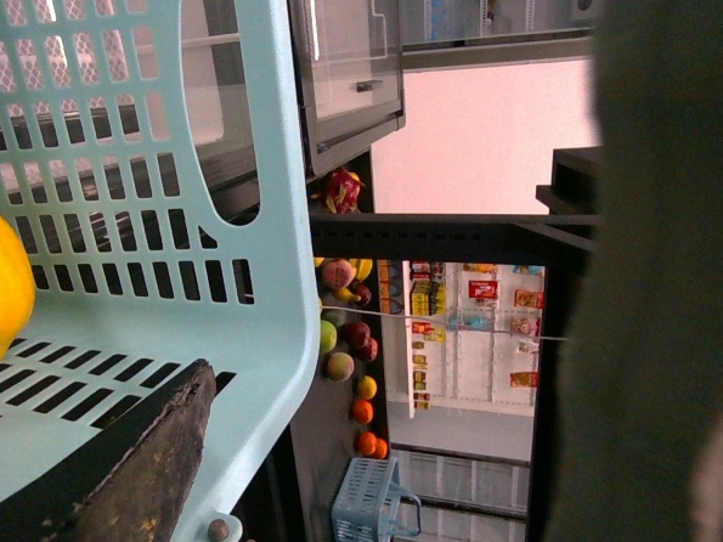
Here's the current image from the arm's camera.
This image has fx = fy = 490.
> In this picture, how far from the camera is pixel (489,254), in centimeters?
That's 63.9 cm.
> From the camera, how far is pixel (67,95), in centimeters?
Around 23.6 cm.
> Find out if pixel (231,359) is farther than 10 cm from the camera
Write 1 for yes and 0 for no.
1
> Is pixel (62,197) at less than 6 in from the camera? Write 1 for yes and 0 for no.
0
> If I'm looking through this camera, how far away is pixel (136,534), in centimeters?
7.4 cm from the camera.
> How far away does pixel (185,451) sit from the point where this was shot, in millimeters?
About 88 mm from the camera.
